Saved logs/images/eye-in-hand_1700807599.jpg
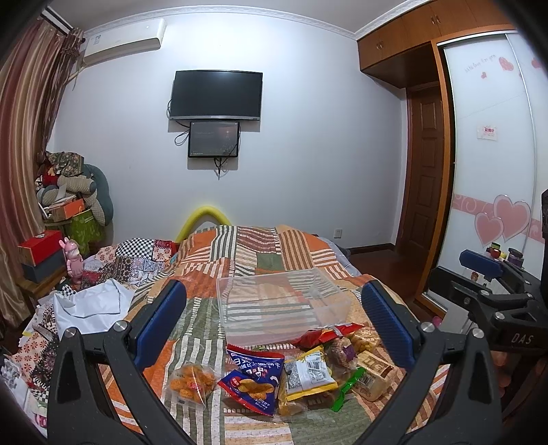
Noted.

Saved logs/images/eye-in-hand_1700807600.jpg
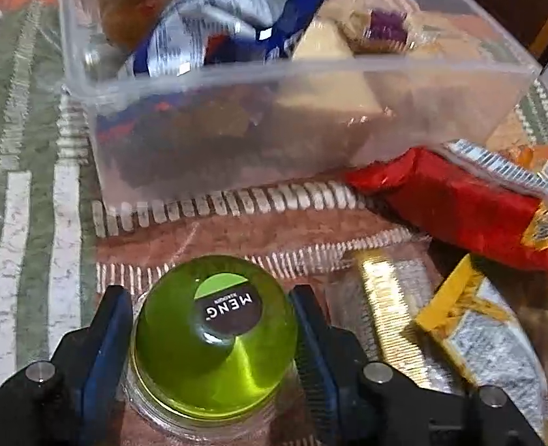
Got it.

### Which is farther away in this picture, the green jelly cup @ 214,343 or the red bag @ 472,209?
the red bag

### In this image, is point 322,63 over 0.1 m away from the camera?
yep

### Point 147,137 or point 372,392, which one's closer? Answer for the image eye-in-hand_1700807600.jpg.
point 372,392

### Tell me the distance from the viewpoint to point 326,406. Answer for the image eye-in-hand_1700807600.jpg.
roughly 0.076 m

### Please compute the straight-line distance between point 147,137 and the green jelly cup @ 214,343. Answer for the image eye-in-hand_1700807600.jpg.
roughly 0.070 m

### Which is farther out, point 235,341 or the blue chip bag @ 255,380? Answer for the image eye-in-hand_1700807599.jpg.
point 235,341

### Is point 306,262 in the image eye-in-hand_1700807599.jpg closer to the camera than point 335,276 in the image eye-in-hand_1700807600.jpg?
nope

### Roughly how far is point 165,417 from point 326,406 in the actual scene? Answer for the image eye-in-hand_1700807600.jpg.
roughly 0.059 m

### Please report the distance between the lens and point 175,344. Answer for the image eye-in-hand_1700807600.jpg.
roughly 0.092 m

